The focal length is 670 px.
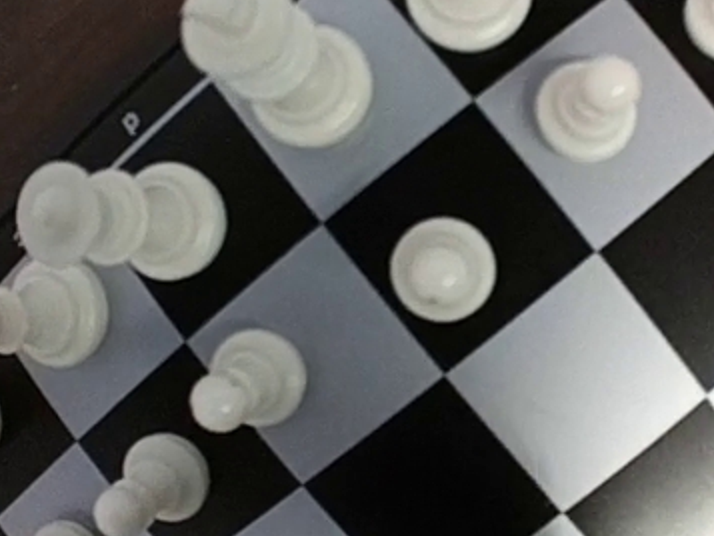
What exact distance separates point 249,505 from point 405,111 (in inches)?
2.86

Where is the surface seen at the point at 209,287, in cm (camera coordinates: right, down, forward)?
(-2.5, 0.3, 11.3)

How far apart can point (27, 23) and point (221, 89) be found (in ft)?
0.208

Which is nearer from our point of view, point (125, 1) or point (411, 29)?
point (411, 29)

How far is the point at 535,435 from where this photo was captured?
4.16 inches

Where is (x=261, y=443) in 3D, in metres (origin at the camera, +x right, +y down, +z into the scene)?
(-0.017, 0.030, 0.113)

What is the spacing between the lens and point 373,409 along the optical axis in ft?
0.360

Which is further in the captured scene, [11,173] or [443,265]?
[11,173]

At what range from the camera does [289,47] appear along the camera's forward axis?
0.256 feet

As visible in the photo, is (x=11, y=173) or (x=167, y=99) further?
(x=11, y=173)

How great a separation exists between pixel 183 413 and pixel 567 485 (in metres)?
0.067

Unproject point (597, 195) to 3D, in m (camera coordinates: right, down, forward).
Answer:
(0.038, -0.012, 0.103)

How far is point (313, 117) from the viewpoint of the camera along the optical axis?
99 mm

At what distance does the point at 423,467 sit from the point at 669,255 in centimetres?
5.4

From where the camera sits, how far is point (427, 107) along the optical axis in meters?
0.106

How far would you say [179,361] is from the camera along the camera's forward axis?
0.376ft

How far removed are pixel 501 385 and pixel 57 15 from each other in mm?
121

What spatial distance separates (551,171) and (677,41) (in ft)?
0.105

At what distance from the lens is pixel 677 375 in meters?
0.102

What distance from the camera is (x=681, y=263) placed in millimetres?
101

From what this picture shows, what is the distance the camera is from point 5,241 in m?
0.120
